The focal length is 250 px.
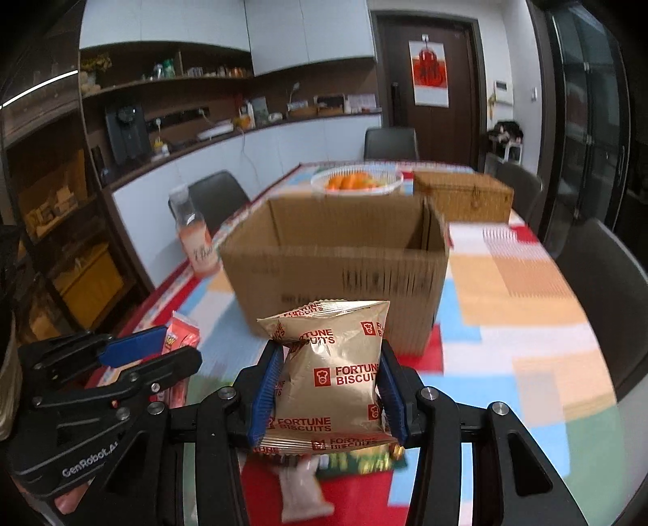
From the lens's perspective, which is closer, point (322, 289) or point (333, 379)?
point (333, 379)

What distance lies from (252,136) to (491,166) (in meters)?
2.019

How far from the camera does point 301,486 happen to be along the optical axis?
0.163m

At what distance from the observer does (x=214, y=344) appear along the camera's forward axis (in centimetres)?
33.7

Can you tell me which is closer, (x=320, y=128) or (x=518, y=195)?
(x=518, y=195)

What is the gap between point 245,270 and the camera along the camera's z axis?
250mm

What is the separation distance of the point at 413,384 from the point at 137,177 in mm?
1173

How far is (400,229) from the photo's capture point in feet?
1.095

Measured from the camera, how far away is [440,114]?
1802 mm

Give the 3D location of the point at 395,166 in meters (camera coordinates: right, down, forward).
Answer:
(0.307, -0.509, 1.018)

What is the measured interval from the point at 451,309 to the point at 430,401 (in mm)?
309

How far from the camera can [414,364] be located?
277 mm

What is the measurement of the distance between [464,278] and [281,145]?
2.018 m

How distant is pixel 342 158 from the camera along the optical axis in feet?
6.210

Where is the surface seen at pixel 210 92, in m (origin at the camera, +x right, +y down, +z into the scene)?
(-0.966, -1.537, 1.466)

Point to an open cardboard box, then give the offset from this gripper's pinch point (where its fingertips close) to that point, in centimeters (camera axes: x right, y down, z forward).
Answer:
[336,259], offset (0.6, -5.3, 8.5)

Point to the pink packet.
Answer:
(182, 331)

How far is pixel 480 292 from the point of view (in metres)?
0.353

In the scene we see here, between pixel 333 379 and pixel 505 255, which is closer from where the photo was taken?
pixel 333 379
